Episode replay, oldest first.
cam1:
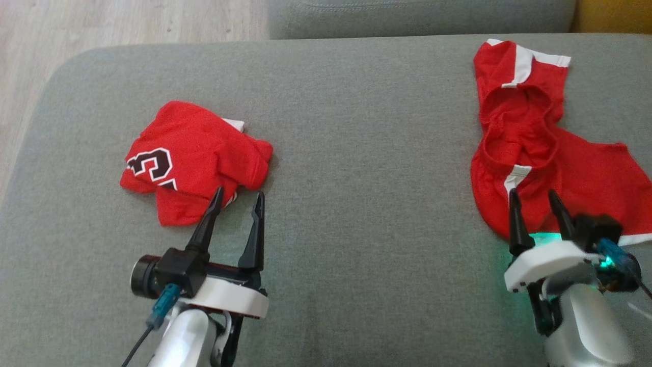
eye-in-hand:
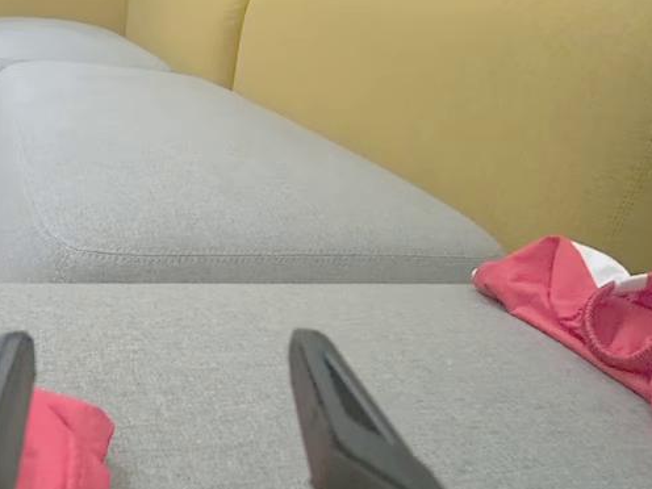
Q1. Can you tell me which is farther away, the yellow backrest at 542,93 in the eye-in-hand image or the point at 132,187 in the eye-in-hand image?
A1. The yellow backrest at 542,93 in the eye-in-hand image.

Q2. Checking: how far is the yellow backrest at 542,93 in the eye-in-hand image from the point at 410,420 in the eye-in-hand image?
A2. 62.7 centimetres.

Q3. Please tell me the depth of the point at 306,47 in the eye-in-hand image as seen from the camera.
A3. 134.4 centimetres.

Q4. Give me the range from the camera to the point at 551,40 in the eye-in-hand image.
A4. 84.5 centimetres.

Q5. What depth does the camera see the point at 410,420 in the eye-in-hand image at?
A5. 31.0 centimetres.

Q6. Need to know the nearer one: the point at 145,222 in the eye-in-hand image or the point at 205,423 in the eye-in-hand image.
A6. The point at 205,423 in the eye-in-hand image.

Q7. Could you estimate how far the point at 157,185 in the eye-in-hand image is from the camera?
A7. 66.1 centimetres.

